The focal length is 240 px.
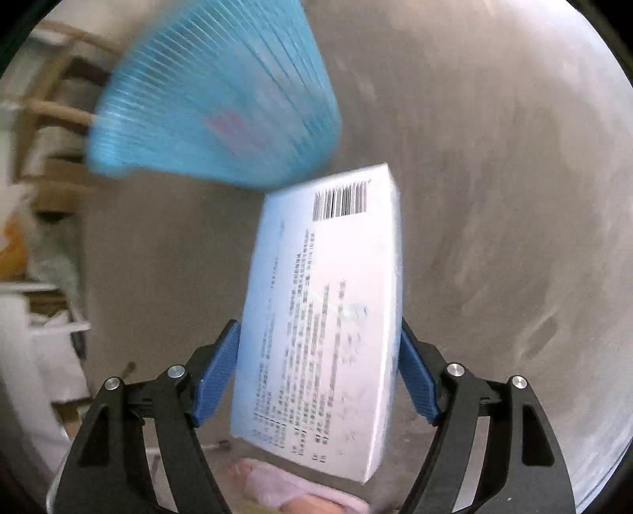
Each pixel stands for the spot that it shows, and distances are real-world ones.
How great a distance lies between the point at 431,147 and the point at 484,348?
0.189m

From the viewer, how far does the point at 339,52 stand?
9.03 inches

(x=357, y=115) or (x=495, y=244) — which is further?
(x=357, y=115)

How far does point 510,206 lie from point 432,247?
0.090 meters

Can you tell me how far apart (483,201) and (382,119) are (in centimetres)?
12.4

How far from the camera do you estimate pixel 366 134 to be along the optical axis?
211mm

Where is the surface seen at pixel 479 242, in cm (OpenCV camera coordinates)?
(14.2, -1.5, 17.4)

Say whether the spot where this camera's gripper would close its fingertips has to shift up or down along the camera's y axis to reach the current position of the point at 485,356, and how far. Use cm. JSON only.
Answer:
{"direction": "down", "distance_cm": 4.9}

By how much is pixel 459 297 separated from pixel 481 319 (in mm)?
30

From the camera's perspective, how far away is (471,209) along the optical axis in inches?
6.97

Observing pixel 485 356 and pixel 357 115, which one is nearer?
pixel 485 356

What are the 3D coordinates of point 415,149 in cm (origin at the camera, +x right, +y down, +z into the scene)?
(9.4, -10.3, 19.4)

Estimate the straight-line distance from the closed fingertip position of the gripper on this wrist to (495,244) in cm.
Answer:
16.9

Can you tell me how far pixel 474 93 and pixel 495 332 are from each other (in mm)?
244

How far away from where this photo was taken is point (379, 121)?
20.6 centimetres

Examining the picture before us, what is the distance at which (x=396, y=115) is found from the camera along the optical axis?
200 millimetres

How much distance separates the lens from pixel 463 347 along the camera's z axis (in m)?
0.173

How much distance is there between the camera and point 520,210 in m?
0.158

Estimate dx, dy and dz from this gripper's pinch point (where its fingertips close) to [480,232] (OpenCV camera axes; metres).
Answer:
(0.143, -0.061, 0.045)

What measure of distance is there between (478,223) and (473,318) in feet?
0.271

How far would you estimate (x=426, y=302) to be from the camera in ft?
0.619

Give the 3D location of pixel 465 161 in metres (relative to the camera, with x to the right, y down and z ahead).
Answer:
(0.138, -0.091, 0.178)

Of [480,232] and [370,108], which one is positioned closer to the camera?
[480,232]

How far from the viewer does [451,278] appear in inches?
7.18
